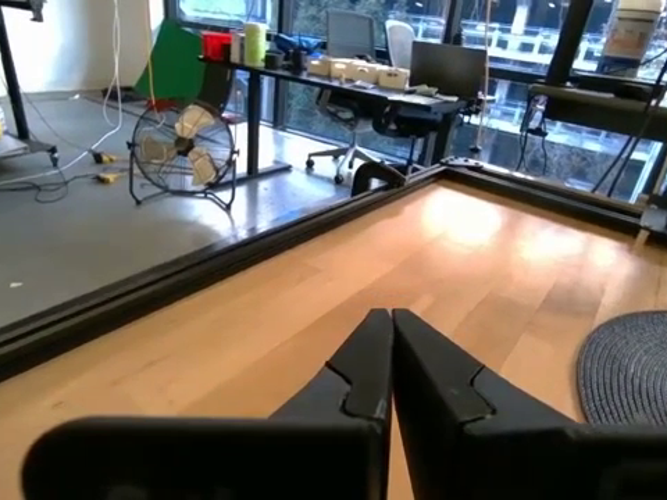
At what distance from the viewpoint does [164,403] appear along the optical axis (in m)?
0.285

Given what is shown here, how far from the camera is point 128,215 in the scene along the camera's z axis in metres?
2.446

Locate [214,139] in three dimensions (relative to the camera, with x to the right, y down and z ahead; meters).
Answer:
(-0.729, -0.678, 2.770)

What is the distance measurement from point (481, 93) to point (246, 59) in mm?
1281

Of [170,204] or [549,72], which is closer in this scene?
[549,72]

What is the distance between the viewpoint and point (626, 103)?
0.863m

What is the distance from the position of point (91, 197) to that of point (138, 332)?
8.650 feet

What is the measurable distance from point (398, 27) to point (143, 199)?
1883 mm

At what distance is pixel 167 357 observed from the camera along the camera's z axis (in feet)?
1.056

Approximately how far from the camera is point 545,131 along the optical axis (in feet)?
3.389

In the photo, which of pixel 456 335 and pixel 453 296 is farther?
pixel 453 296

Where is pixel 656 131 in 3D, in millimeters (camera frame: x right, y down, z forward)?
(625, -230, 860)

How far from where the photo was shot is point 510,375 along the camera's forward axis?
34.5 cm

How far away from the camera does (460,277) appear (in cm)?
47.9

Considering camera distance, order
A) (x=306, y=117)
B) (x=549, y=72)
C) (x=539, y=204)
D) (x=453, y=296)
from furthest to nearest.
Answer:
(x=306, y=117), (x=549, y=72), (x=539, y=204), (x=453, y=296)

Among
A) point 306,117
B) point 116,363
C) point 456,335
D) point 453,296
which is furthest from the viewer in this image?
point 306,117

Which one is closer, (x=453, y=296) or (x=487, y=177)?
(x=453, y=296)

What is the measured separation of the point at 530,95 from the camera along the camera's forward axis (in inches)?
40.04

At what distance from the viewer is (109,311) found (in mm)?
337

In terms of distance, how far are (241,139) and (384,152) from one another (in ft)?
3.699

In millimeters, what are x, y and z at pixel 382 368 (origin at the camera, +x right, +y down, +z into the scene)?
(8, 19, 73)

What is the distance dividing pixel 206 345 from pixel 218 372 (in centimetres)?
3.2

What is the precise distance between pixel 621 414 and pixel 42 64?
5.395 metres
